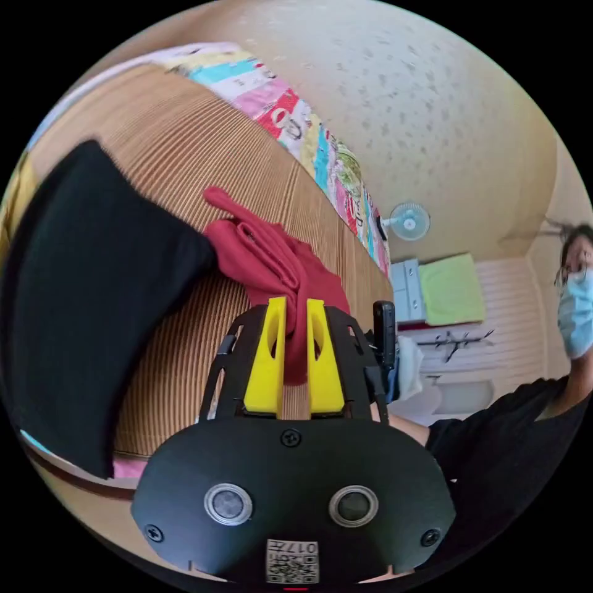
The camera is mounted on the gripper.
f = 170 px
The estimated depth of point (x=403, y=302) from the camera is 225 cm.
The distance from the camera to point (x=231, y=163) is 32 cm.
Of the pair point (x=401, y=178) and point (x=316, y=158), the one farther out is point (x=401, y=178).
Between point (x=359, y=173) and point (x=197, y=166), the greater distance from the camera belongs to point (x=359, y=173).
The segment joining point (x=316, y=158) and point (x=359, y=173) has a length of 56 cm.
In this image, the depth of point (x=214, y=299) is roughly 28 cm.
